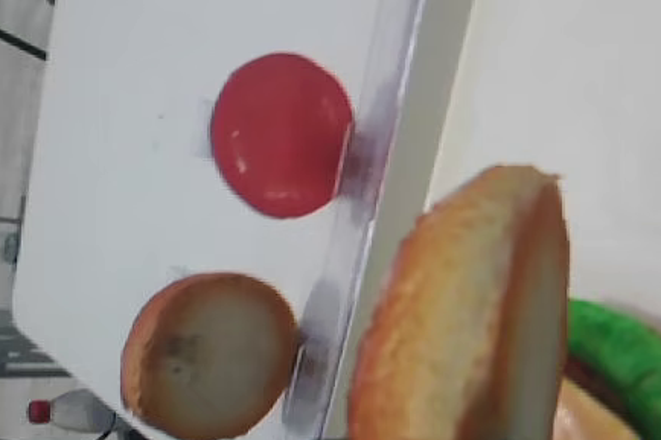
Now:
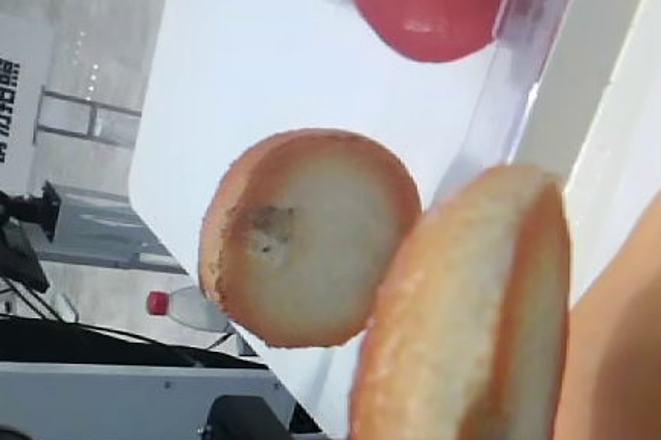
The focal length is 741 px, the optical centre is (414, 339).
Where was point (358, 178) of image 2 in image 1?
[244, 306]
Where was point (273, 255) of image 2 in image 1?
[182, 373]
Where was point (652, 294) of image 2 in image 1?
hidden
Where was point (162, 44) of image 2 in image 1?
[39, 182]
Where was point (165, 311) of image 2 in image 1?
[48, 418]
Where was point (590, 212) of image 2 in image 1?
hidden
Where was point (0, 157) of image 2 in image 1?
out of view
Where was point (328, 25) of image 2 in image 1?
[199, 173]
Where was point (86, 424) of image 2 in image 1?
out of view
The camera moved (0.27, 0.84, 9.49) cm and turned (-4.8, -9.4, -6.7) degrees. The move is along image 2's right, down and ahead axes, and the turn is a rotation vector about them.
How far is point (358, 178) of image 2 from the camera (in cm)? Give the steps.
Same point in image 1: (244, 306)
Lens distortion: small
Corrected for the turn = (244, 306) rotated by (4.8, 9.4, 6.7) degrees = (376, 233)
Disparity in y = 233 − 178 = 55 px
Pixels from centre = 233 − 339 = -106 px
Depth = (focal length × move down − pixels from centre × move ahead) ÷ disparity = (741 × 0.84 − (-106) × 9.49) ÷ 55 = (622.44 − (-1005.94)) ÷ 55 = 1628.38 ÷ 55 = 29.6 cm
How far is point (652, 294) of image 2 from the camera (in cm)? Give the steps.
Same point in image 1: hidden, so can't triangulate
Depth by eye ≈ 18.3 cm
